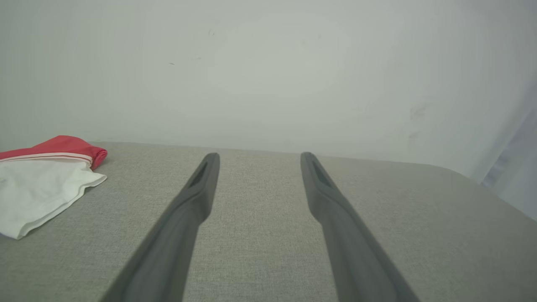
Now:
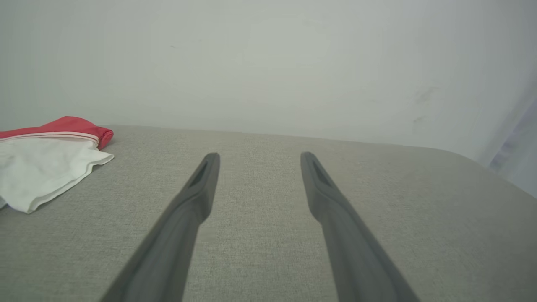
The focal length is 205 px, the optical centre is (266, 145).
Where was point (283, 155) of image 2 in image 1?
[277, 176]
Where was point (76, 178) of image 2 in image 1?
[68, 202]
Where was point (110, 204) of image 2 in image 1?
[100, 229]
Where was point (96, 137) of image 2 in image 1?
[90, 158]
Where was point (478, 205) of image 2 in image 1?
[471, 227]
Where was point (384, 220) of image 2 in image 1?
hidden
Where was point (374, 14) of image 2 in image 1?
[367, 35]
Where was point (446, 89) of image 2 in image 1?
[439, 106]
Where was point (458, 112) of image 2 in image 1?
[452, 128]
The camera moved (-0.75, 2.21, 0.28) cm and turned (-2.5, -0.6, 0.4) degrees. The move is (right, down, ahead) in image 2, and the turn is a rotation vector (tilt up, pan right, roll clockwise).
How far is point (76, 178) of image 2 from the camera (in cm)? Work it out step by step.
Match in image 1: (68, 202)
Lens distortion: too large to triangulate
Depth ≈ 27.6 cm
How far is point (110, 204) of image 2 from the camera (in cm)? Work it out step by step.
Match in image 1: (100, 229)
Lens distortion: too large to triangulate
Depth ≈ 24.6 cm
